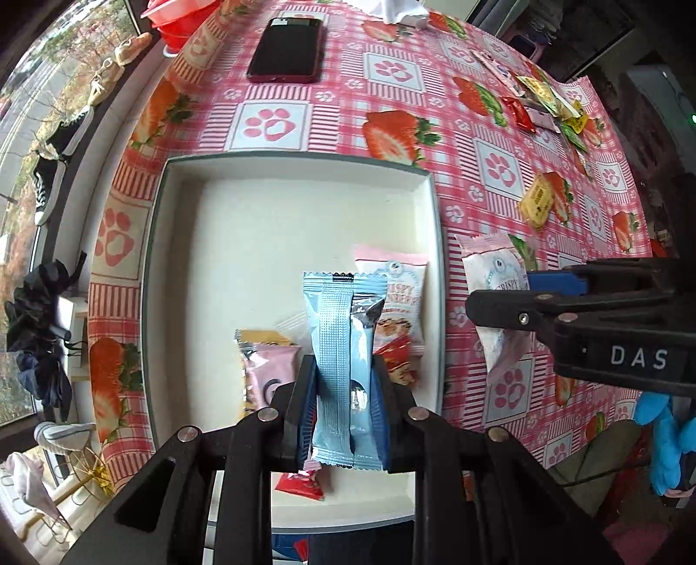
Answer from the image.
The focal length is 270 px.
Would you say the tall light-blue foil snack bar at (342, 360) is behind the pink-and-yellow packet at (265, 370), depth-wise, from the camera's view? No
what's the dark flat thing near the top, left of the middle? a smartphone
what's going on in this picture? a black gripper is holding a wrapped snack above a shallow container on a table, with more packets scattered around.
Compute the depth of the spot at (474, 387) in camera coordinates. 0.214 m
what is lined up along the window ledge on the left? some shoes are sitting on the ledge by the window.
